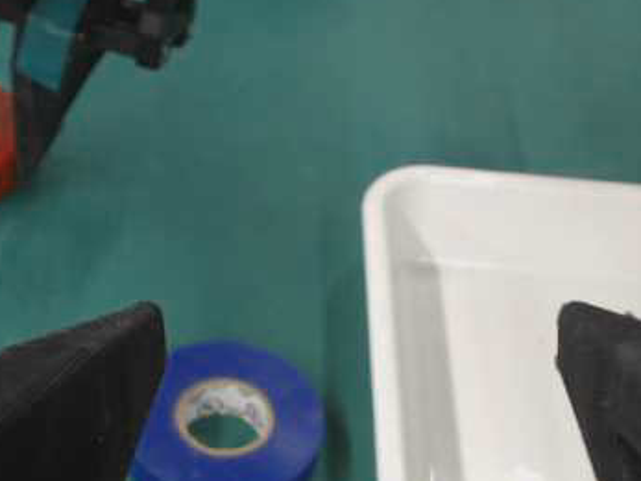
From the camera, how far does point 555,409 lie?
48.6cm

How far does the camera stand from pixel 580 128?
637mm

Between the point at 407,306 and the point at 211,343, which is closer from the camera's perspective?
the point at 211,343

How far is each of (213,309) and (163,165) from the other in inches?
3.67

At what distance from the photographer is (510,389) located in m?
0.491

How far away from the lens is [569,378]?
150 millimetres

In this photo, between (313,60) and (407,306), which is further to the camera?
(313,60)

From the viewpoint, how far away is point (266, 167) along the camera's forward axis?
1.889ft

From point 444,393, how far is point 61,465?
372mm

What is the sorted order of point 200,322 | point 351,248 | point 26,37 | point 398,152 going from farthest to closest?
point 398,152, point 351,248, point 200,322, point 26,37

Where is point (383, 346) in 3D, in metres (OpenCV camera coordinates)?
(0.023, 0.040, 0.445)

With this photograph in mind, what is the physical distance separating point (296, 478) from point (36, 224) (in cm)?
17.6

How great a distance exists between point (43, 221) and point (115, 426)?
403mm

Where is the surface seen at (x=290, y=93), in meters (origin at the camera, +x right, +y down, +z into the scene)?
(-0.015, -0.075, 0.621)

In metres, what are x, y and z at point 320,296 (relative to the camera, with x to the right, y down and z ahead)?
(0.000, 0.024, 0.517)

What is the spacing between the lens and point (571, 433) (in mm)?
478

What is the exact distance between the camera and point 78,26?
0.446 metres

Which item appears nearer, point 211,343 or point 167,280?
point 211,343

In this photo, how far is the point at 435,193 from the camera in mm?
519

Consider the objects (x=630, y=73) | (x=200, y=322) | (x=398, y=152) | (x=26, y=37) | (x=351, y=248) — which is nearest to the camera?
(x=26, y=37)

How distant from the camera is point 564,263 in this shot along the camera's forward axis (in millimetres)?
542

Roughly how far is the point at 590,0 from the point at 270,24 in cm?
20.8

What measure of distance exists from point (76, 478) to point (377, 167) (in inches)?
18.27
